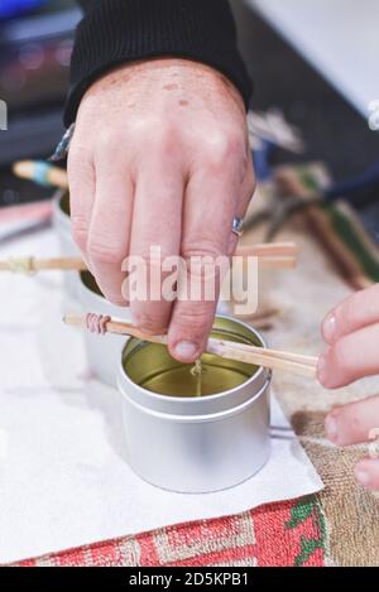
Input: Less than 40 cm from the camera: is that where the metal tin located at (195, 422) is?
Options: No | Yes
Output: No
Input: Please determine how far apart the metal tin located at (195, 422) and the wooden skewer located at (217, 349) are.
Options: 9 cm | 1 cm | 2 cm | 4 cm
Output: 4 cm
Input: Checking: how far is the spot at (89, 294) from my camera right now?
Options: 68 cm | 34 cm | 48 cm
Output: 68 cm
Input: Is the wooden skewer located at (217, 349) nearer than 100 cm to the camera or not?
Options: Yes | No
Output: Yes
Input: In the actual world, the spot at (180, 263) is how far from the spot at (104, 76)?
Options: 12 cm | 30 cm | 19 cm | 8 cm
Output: 12 cm
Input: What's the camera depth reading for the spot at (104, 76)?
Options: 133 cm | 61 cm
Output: 61 cm
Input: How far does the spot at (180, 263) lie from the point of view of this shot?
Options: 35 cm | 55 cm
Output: 55 cm
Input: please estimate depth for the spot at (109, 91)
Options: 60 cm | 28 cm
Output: 60 cm
